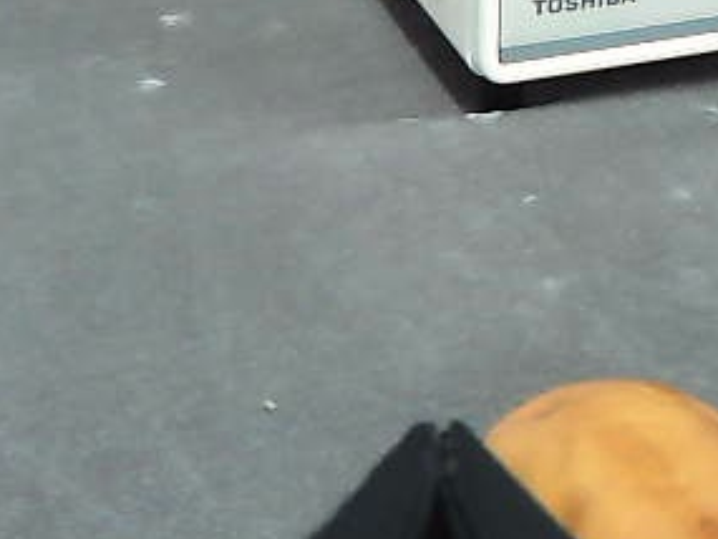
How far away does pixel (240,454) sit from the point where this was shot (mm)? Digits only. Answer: 306
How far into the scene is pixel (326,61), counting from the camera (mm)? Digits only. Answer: 510
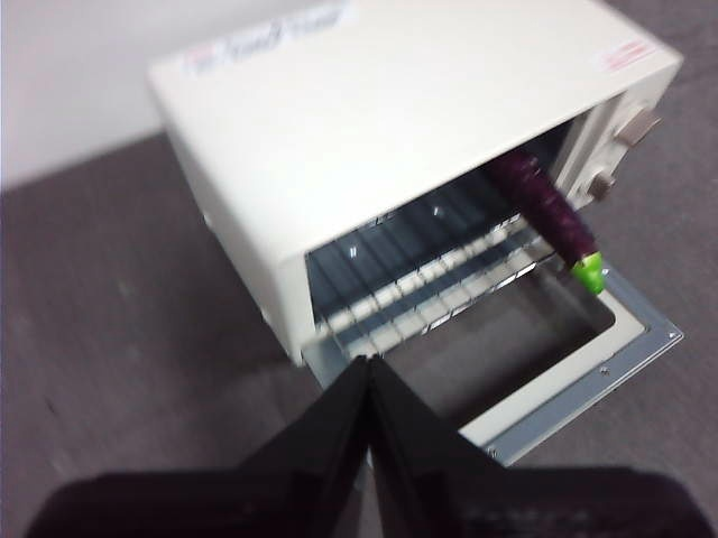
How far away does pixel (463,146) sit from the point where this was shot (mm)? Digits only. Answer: 340
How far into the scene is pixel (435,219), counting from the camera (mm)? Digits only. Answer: 526
